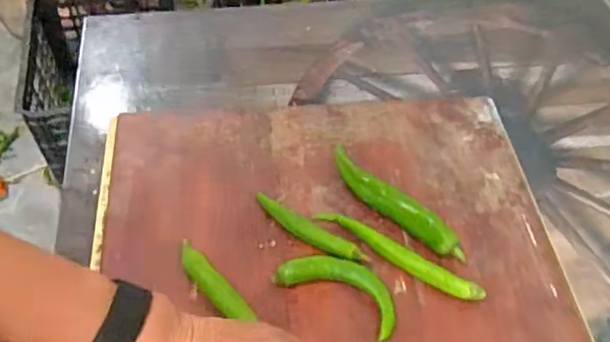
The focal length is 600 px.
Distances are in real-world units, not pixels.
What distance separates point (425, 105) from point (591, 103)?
0.204m

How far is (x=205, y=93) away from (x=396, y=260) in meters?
0.288

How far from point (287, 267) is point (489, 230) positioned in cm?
19.4

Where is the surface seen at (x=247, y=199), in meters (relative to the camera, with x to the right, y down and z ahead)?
(-0.054, 0.027, 0.566)

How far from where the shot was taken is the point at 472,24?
762 millimetres

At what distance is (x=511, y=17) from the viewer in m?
0.778

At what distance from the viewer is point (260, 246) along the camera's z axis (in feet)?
1.735

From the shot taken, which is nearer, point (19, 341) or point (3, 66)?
point (19, 341)

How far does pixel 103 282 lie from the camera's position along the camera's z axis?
0.359 meters

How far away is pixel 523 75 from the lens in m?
0.717

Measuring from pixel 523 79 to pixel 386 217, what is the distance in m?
0.291

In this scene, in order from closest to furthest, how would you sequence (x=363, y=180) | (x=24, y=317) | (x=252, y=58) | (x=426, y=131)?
(x=24, y=317), (x=363, y=180), (x=426, y=131), (x=252, y=58)

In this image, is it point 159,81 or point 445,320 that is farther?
point 159,81

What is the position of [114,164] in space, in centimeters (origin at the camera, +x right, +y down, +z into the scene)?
(-18.2, -0.7, 57.5)

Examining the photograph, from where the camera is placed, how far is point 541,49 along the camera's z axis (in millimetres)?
741

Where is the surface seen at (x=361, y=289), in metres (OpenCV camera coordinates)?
(0.047, 0.098, 0.496)

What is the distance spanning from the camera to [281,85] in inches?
26.52

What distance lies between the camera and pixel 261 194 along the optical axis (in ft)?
1.844

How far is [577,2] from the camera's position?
0.799m

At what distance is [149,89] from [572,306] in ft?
1.562

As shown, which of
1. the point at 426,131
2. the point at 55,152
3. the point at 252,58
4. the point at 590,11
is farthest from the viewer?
the point at 55,152

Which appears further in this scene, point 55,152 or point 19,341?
point 55,152

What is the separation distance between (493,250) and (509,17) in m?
0.371
